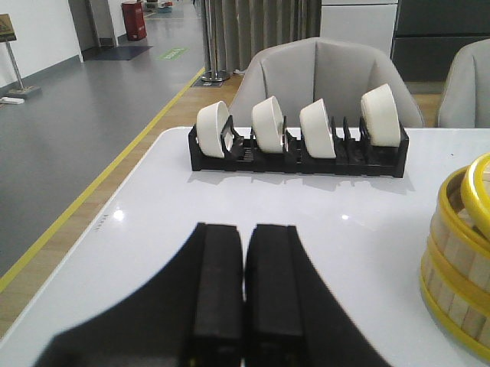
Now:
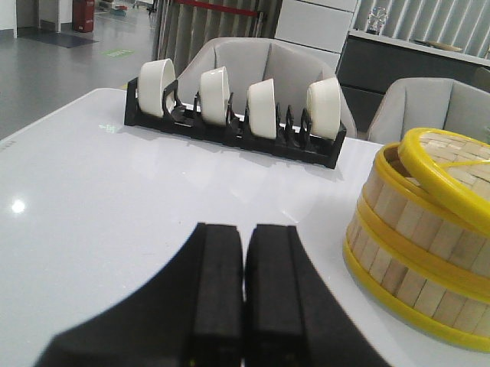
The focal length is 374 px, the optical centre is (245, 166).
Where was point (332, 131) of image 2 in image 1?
[394, 141]
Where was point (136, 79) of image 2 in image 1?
[195, 127]
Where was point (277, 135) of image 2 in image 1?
[336, 153]
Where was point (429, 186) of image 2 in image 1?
out of view
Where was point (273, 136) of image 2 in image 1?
[333, 156]
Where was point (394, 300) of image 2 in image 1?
[477, 344]
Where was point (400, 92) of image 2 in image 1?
[468, 61]
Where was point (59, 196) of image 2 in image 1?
[152, 269]
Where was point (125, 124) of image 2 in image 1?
[193, 170]
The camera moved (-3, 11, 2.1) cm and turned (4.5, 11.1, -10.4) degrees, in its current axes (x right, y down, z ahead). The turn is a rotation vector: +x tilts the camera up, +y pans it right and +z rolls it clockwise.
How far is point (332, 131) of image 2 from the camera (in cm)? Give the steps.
Same point in image 1: (394, 141)
Lens distortion: small
Corrected for the turn = (394, 141) rotated by (-4.5, -11.1, 10.4) degrees = (315, 190)
Parallax in y = 190 − 131 = 59 px
Pixels from centre = 190 − 166 = 24 px
Depth = (focal length × move down − pixels from centre × move ahead) ÷ parallax = (374 × 11 − 24 × 2.1) ÷ 59 = (4114 − 50.4) ÷ 59 = 4063.6 ÷ 59 = 68.9 cm
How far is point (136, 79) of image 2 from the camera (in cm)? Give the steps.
Same point in image 1: (195, 127)
Lens distortion: small
Corrected for the turn = (195, 127) rotated by (-4.5, -11.1, 10.4) degrees = (125, 140)
Parallax in y = 140 − 79 = 61 px
Pixels from centre = 140 − 166 = -26 px
Depth = (focal length × move down − pixels from centre × move ahead) ÷ parallax = (374 × 11 − (-26) × 2.1) ÷ 61 = (4114 − (-54.6)) ÷ 61 = 4168.6 ÷ 61 = 68.3 cm
